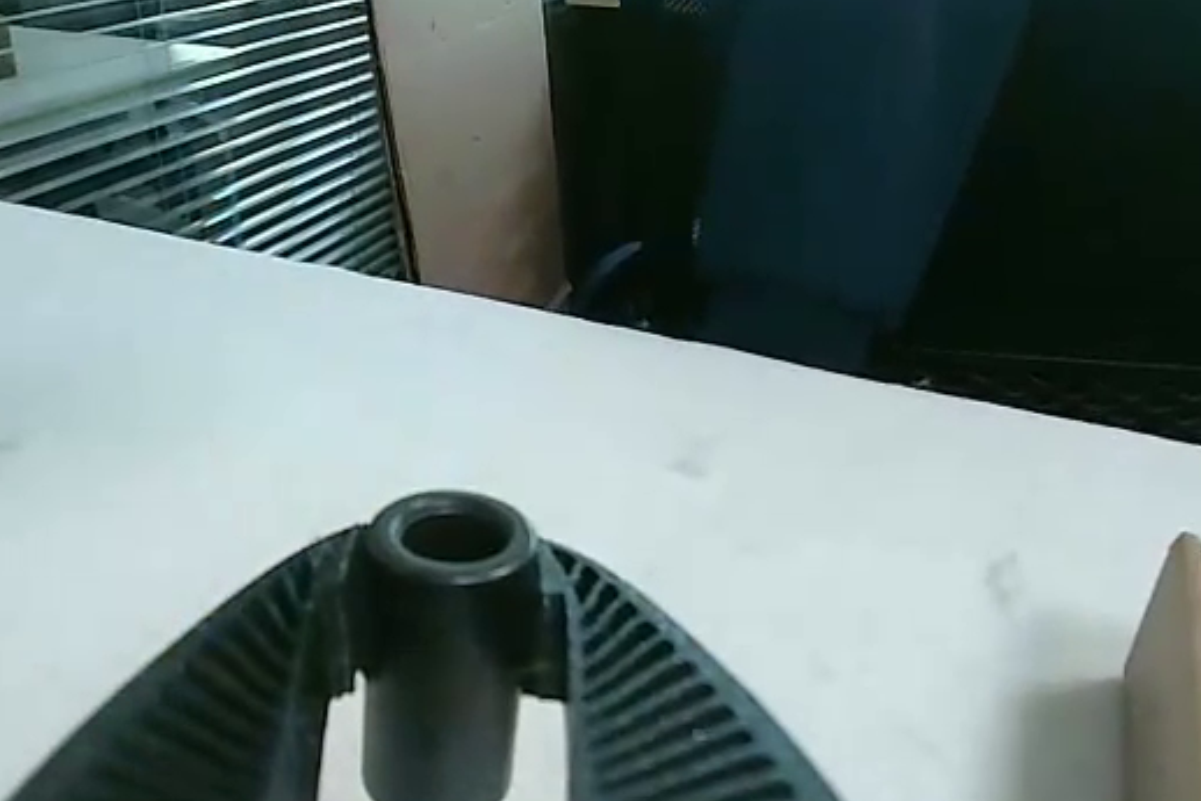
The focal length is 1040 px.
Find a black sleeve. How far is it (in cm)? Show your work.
Location: (442, 672)
Edge pixels: (361, 656), (537, 662)
Span in the image = √((537 - 361)² + (662 - 656)²) = 176 px
Real span ≈ 2.2 cm
Distance from the camera = focal length · real span / span in the image = 1040 · 2.2 / 176 = 13.0 cm
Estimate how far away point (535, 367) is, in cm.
46.5
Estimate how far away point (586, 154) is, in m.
1.879
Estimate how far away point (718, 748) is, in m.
0.094
